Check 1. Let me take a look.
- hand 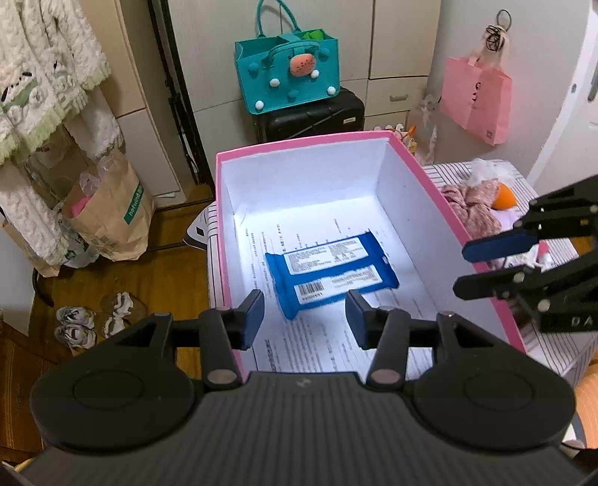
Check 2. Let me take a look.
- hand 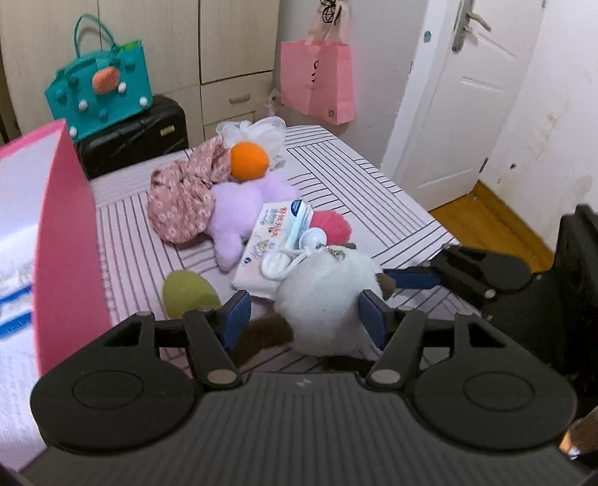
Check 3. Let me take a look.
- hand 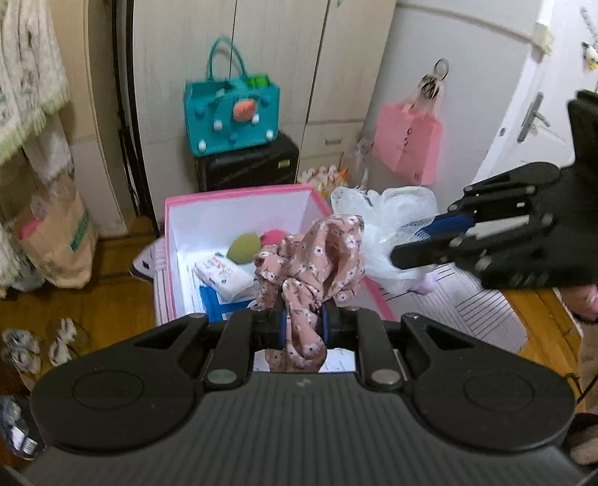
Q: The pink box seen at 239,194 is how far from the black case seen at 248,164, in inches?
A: 22.5
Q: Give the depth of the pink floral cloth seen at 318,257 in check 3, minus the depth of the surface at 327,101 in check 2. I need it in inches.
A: -27.0
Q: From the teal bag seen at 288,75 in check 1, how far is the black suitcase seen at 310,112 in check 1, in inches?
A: 5.6
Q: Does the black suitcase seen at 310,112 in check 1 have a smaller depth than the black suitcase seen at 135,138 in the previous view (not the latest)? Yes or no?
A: no
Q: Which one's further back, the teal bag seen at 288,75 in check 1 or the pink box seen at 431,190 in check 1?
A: teal bag
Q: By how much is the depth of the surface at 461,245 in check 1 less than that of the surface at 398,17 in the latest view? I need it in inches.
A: 28.6
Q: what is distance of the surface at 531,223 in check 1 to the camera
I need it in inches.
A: 5.7
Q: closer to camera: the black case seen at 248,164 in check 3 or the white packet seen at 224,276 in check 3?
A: white packet
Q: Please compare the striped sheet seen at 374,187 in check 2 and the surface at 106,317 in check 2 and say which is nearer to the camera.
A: surface at 106,317 in check 2
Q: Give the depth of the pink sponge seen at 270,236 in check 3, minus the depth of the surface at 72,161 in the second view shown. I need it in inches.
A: 7.8
